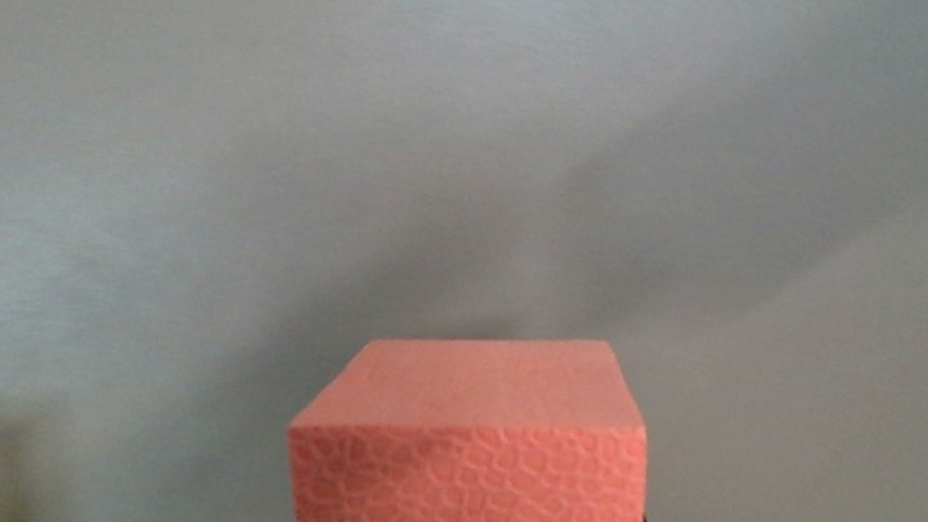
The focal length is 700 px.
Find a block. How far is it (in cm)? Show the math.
Pixel: (472, 472)
Endpoints: (296, 518), (641, 518)
Size in the image = 641 - 296 = 345 px
Physical size ~ 5.6 cm
Depth = focal length * physical size / size in the image = 700 * 5.6 / 345 = 11.4 cm
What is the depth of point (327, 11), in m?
0.228
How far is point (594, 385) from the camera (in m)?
0.136
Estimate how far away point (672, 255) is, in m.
0.263
